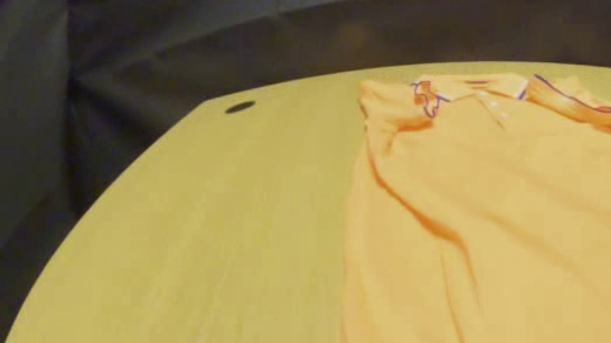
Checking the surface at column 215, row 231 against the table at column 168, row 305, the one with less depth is the table at column 168, row 305.
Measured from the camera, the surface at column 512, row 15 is 67.2 cm away.
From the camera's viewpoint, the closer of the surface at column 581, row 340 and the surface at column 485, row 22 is the surface at column 581, row 340.
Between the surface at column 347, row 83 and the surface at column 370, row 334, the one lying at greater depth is the surface at column 347, row 83.
